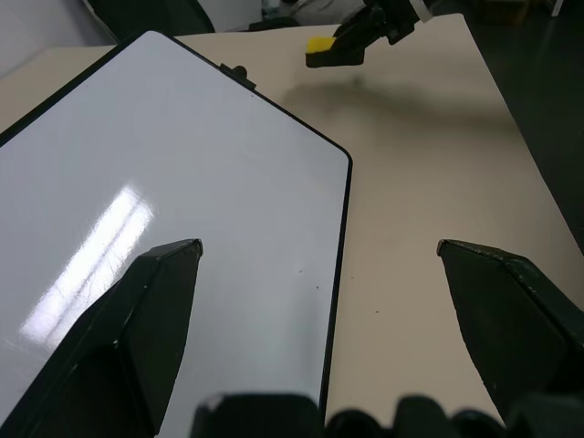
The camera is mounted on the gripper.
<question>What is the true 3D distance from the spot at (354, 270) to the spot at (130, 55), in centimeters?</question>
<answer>22.5</answer>
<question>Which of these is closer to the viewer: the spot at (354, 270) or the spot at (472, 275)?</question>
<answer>spot at (472, 275)</answer>
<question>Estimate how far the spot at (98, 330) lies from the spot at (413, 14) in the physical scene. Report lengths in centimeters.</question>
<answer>38.8</answer>
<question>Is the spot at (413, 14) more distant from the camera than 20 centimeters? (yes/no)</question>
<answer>yes</answer>
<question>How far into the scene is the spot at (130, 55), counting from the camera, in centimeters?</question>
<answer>25.1</answer>
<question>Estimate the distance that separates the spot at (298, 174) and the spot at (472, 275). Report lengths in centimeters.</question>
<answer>22.7</answer>
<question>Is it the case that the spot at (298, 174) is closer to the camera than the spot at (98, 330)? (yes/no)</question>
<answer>no</answer>
